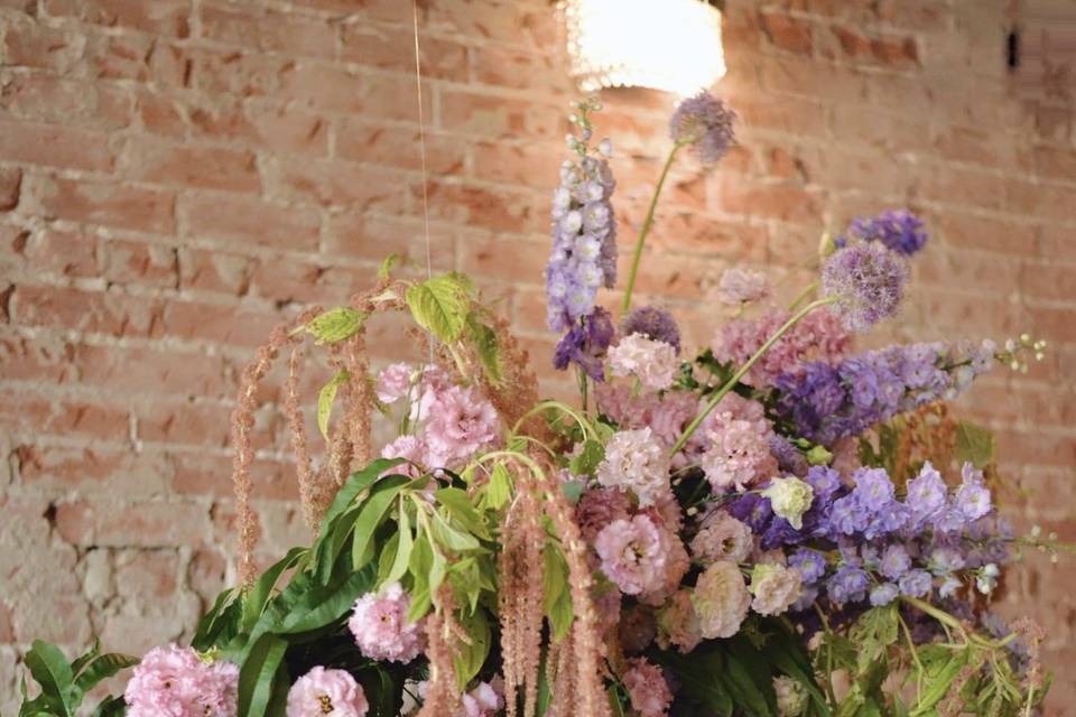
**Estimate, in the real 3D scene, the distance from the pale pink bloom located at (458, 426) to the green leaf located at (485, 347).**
roughly 0.08m

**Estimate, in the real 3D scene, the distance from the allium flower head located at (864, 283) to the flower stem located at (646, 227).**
roughly 0.38m

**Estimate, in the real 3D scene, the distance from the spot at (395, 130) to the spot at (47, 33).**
roughly 0.39m

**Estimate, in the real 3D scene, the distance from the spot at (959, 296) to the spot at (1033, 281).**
roughly 0.11m

